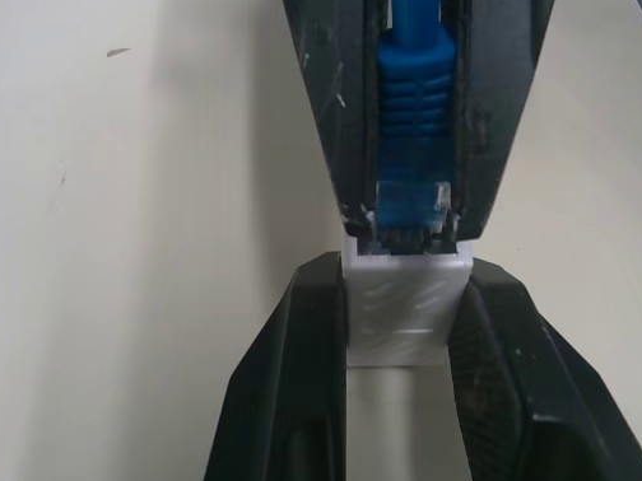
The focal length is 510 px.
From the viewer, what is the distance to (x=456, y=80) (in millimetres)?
60

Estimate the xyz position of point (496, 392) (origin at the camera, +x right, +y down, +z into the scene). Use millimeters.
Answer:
(23, 20, 64)

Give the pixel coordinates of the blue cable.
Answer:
(414,70)

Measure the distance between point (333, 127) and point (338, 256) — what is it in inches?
1.17

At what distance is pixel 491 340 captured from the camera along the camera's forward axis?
0.218 ft

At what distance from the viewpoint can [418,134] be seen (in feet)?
0.216

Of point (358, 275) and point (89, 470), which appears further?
point (89, 470)

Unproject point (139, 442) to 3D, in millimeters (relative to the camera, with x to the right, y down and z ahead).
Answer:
(-37, 41, 106)

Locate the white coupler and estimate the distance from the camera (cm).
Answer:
(404, 313), 8.4 cm

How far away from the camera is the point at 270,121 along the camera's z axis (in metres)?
0.149

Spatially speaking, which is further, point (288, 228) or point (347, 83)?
point (288, 228)

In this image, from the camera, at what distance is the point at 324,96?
62mm

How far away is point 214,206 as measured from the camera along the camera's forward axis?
134 millimetres

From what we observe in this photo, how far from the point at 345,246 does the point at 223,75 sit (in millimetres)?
104

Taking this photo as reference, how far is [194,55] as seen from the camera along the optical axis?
6.53 inches

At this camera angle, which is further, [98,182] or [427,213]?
[98,182]

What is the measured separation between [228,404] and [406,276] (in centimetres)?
3.1

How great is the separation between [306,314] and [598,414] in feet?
0.128

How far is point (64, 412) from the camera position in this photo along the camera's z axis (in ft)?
0.360
